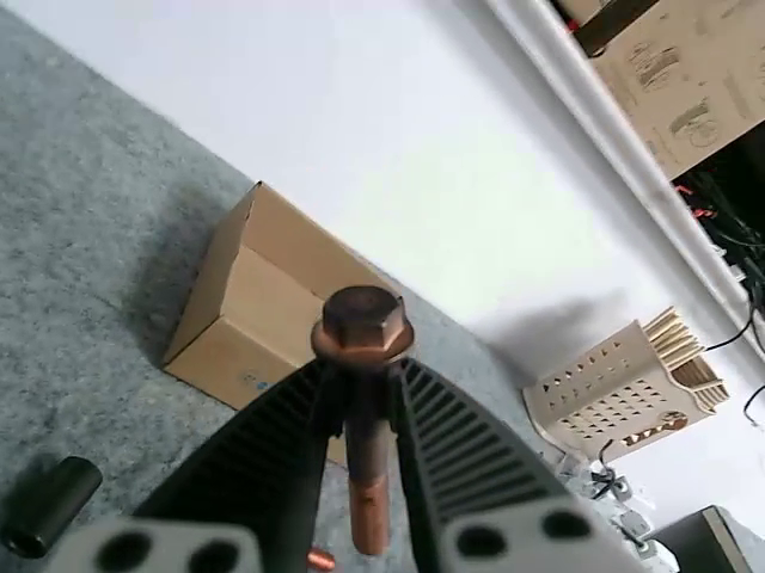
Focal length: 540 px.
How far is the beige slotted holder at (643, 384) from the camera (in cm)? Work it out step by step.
True span: about 21.0 cm
Edges: (547, 439), (700, 353)
Apparent span = sqrt((700 - 547)^2 + (439 - 353)^2) = 176 px
Depth = focal length * true span / apparent span = 540 * 21.0 / 176 = 64.4 cm
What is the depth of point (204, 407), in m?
0.29
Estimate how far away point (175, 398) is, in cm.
28.1
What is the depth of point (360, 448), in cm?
11.9
